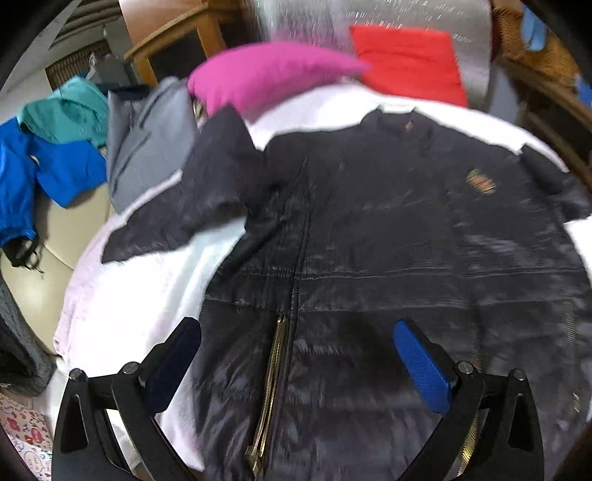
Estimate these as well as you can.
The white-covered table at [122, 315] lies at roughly 227 mm from the camera.
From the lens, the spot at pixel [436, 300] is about 148 mm away.
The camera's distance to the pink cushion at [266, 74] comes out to 336 mm.
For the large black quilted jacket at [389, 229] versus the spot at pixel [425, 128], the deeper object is the spot at pixel [425, 128].
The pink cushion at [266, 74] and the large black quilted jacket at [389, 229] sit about 380 mm from each other.
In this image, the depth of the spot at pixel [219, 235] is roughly 255 mm.
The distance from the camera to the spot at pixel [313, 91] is 422 mm.
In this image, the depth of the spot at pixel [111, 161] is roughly 386 mm.
